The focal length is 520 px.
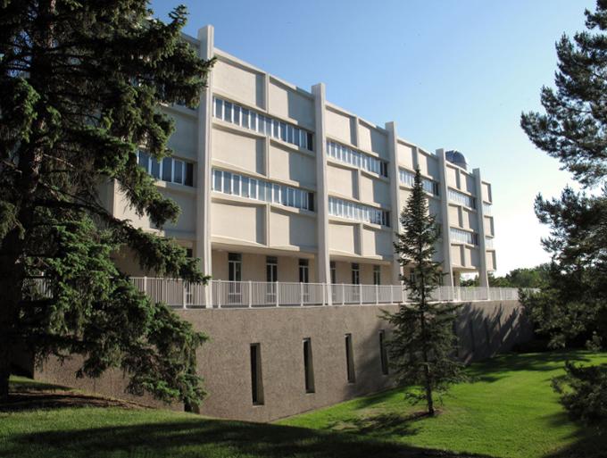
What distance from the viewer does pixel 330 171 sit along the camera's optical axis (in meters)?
28.3

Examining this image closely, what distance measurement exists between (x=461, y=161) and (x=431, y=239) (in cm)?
3109

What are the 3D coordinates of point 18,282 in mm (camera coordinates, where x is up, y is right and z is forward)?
(-997, -5309, 9641)

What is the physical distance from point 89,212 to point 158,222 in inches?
66.9

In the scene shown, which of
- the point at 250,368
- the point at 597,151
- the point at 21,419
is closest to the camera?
the point at 21,419

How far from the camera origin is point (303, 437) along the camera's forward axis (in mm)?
8898

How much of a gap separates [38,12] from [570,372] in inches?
560

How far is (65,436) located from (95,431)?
19.4 inches

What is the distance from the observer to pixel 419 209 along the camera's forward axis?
2038 cm

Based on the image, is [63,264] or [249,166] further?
[249,166]

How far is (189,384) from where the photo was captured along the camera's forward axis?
9.84 m

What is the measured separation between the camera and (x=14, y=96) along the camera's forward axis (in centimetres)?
805

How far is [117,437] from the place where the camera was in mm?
7742

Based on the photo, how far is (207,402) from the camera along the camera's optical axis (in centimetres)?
1545

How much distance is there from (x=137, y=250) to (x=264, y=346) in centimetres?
864

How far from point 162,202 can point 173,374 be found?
3421 millimetres

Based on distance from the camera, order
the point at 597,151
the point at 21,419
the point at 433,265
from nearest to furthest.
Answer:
the point at 21,419
the point at 597,151
the point at 433,265

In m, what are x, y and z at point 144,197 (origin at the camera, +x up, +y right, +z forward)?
(0.62, -3.18, 10.32)

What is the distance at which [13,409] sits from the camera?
890cm

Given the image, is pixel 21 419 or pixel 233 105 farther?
pixel 233 105

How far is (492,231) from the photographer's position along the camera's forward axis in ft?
167

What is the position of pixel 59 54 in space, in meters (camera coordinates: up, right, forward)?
(3.40, -4.75, 10.08)

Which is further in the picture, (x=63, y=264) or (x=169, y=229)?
(x=169, y=229)
